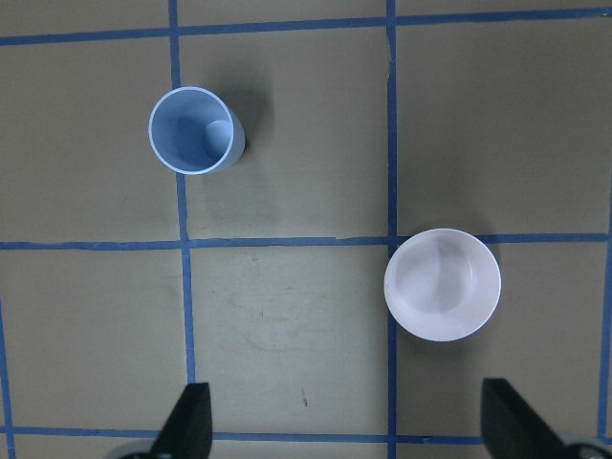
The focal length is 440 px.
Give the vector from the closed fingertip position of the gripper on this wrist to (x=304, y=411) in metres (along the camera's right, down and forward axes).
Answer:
(-0.017, 0.157, 0.367)

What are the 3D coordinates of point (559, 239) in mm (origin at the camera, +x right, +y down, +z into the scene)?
(277, 9, 488)

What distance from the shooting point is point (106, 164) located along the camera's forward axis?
511 millimetres

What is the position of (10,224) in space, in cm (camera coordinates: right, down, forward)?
(-35.3, -0.8, 52.5)

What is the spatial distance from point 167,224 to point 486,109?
0.377 m

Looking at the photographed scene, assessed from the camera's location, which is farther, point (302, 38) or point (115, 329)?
point (115, 329)

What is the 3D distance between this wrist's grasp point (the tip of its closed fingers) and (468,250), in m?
0.348

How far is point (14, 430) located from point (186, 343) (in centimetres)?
25.3

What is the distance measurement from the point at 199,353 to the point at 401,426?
0.832 ft

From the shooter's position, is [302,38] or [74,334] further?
[74,334]

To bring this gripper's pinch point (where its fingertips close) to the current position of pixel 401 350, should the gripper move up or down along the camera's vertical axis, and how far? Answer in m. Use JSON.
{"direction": "down", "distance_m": 0.080}

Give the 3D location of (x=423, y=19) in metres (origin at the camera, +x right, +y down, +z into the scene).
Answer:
(0.122, -0.226, 0.474)

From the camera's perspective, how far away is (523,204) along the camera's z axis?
0.486 meters

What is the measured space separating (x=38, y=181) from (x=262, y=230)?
0.269 metres

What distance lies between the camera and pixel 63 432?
0.549m

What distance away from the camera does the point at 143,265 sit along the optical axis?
20.51 inches

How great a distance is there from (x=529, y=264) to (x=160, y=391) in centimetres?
45.5

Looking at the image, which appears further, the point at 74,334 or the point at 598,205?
the point at 74,334

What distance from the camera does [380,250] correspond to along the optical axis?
0.501 metres

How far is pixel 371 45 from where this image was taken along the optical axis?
18.87 inches

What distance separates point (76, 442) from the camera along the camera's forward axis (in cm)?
55.0

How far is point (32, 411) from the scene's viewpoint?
21.61 inches

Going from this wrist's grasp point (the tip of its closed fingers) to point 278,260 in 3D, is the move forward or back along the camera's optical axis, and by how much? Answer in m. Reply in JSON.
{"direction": "forward", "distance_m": 0.350}

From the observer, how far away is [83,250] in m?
0.523

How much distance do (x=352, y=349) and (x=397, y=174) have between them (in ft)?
0.680
